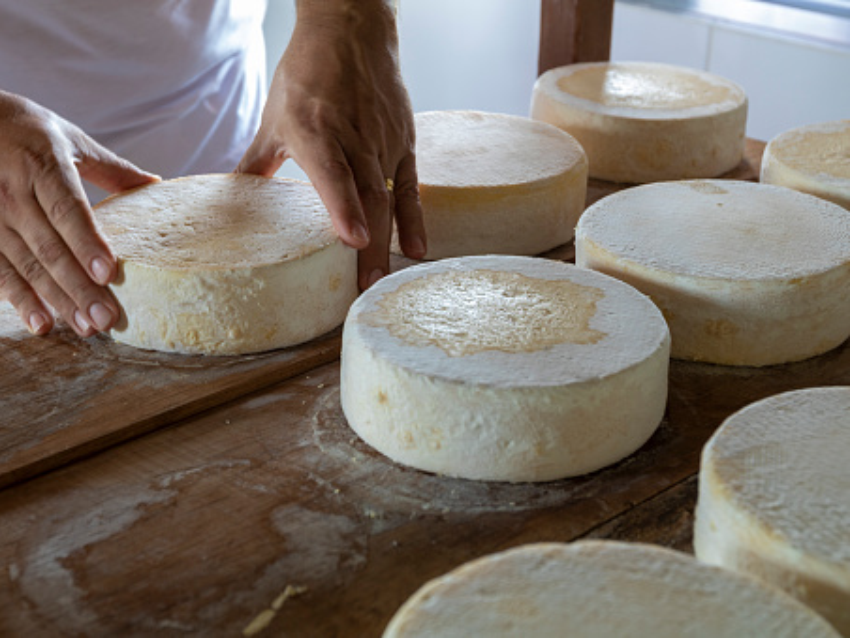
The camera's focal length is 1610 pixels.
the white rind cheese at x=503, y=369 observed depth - 798 millimeters
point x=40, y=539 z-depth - 772 millimeters
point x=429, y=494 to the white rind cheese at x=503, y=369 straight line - 72 millimeters
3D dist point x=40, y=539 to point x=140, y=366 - 157 millimeters
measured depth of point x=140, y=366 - 904 millimeters
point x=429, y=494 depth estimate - 799 millimeters
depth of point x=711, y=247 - 916 millimeters
